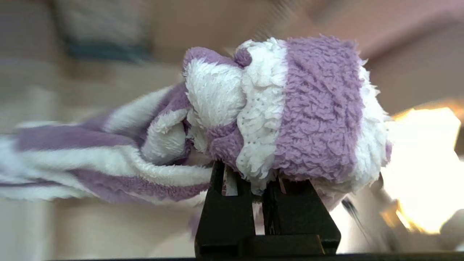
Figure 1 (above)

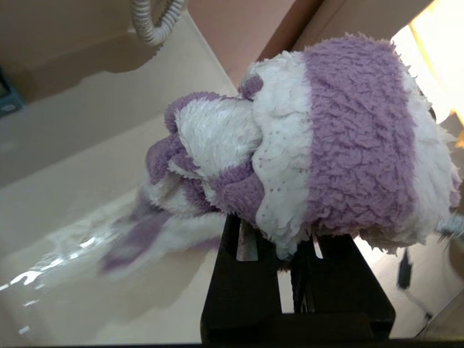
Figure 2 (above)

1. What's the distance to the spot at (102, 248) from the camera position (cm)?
39.1 cm
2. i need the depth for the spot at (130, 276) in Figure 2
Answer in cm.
38.7 cm
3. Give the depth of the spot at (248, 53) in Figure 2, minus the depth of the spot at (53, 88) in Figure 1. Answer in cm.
41.7 cm
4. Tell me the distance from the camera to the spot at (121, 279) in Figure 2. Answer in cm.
38.5 cm
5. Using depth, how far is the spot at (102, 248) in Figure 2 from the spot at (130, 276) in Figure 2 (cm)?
4.9 cm
